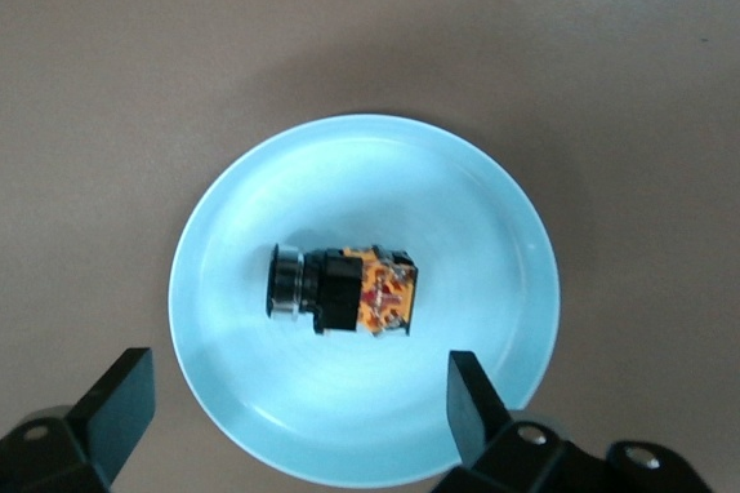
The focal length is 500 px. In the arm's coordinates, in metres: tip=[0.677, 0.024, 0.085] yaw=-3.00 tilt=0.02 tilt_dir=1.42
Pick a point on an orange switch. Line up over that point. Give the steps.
Orange switch: at (346, 291)
Where the gripper would land: (309, 311)
Gap right in the image ≈ 0.017 m
Gap up in the image ≈ 0.010 m
Image right, in the arm's axes = (cos(yaw), sin(yaw)) = (cos(-3.00), sin(-3.00)) = (-0.990, -0.141)
Image up, in the arm's axes = (-sin(yaw), cos(yaw)) = (0.141, -0.990)
Move = gap right · image right + gap up · image up = 0.017 · (-0.990, -0.141) + 0.010 · (0.141, -0.990) = (-0.015, -0.012) m
Goal = tip + move = (0.677, 0.024) + (-0.015, -0.012) = (0.662, 0.012) m
Length of the move = √((-0.015)² + (-0.012)²) = 0.019 m
Lined up already (within 0.02 m)? 0.019 < 0.02, so yes
